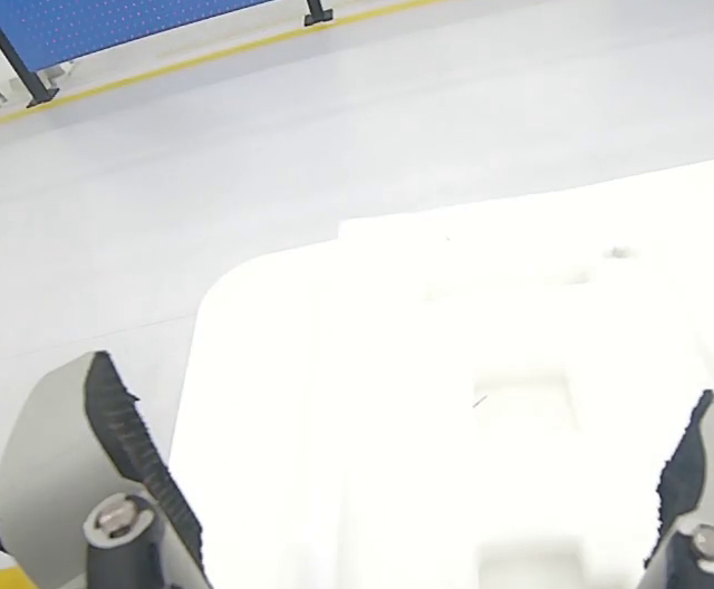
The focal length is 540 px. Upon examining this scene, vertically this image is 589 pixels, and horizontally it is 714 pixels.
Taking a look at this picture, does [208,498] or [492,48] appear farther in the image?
[492,48]

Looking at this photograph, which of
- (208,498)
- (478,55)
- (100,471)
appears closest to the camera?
(100,471)

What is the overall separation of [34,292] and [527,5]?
2183 mm

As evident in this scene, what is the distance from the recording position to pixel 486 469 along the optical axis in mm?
216

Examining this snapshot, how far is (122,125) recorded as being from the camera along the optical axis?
2540 millimetres

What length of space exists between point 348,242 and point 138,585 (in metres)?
0.279

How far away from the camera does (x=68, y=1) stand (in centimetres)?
275.9

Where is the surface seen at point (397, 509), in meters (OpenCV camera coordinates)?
(0.016, 0.087, 0.209)

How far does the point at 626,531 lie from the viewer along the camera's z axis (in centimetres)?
18.2

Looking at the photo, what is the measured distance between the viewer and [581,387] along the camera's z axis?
234mm

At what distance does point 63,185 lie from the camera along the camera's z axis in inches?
90.03

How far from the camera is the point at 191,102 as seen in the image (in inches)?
98.86

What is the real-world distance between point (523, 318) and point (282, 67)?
245.5cm

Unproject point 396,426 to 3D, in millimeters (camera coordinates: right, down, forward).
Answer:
(18, 60, 240)

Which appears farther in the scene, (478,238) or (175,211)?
(175,211)

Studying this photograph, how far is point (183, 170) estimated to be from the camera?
6.885 feet

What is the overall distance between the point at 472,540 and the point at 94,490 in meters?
0.151

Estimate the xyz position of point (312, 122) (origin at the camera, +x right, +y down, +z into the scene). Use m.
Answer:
(-0.156, -0.626, 2.086)

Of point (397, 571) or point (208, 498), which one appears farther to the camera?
point (208, 498)

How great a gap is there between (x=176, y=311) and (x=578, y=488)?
4.802 ft

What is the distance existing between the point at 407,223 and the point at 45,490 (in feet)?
0.927

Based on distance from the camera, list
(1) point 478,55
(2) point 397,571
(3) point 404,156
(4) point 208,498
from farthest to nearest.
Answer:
(1) point 478,55 > (3) point 404,156 > (4) point 208,498 > (2) point 397,571

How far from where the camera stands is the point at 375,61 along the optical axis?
7.520 feet
